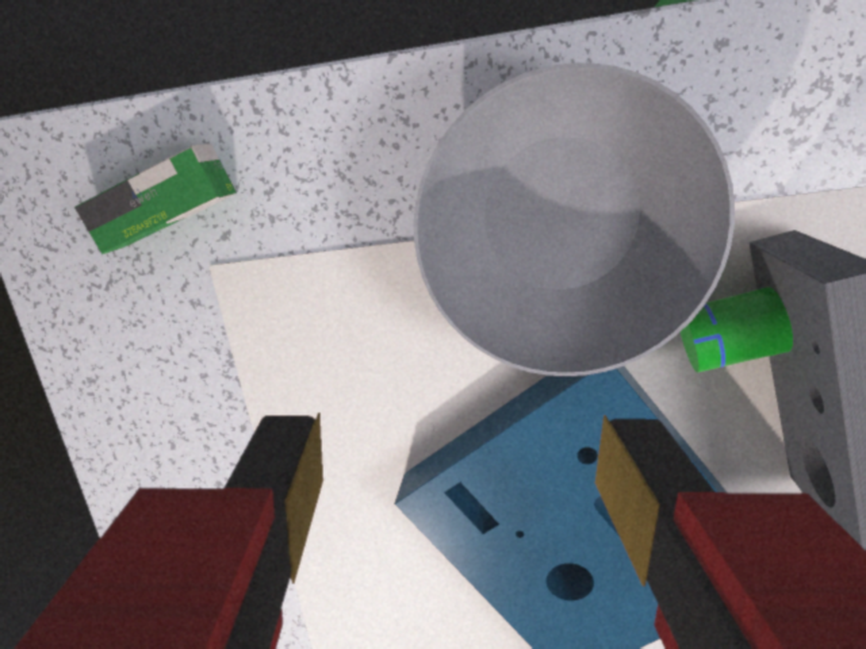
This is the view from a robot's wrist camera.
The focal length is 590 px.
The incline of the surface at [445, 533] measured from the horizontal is 0 deg.
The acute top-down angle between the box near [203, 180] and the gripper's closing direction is 25 deg.
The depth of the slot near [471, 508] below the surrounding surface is 1.3 cm.
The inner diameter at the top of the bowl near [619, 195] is 13.9 cm.
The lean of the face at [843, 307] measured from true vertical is 90 deg.
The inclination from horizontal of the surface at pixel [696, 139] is 75 deg.
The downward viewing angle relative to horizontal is 69 deg.
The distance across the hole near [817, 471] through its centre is 3.6 cm.
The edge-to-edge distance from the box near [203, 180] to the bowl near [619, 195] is 11.9 cm.
